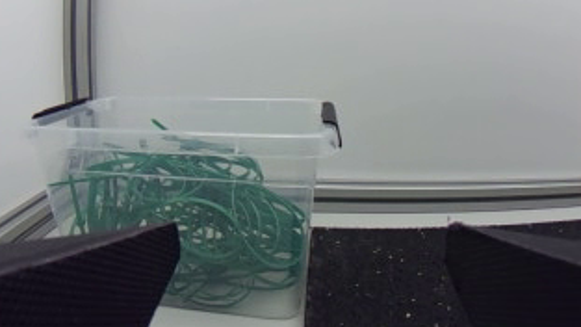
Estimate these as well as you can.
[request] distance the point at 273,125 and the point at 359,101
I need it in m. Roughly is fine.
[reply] 0.19 m
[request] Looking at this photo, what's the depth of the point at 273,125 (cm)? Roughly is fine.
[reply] 48 cm
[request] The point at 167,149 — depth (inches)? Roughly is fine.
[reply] 12 in
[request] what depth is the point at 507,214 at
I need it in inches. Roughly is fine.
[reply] 23 in
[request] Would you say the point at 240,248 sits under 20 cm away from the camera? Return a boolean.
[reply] false
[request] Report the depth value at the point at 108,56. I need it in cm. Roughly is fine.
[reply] 62 cm
